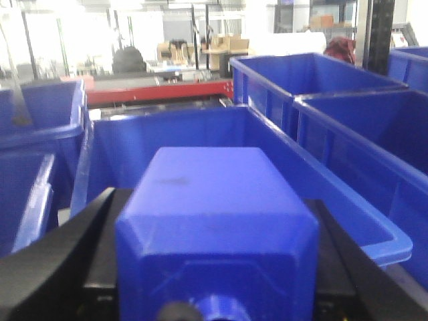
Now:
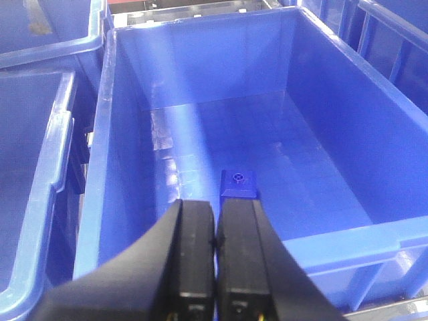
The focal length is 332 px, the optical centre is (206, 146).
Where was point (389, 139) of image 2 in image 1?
hidden
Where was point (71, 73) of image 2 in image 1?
[52, 154]
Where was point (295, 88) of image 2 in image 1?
hidden
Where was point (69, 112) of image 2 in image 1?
[49, 185]
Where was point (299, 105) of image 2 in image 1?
hidden
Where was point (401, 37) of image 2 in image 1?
[326, 127]
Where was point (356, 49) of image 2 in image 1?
[295, 138]
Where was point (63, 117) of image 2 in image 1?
[44, 188]
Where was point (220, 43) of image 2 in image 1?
[183, 131]
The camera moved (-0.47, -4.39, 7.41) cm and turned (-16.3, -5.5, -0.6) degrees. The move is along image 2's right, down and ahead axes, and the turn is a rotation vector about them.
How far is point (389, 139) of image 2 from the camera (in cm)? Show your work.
Same point in image 1: hidden, so can't triangulate
Depth ≈ 38.2 cm
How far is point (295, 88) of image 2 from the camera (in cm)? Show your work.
Same point in image 1: hidden, so can't triangulate
Depth ≈ 63.3 cm
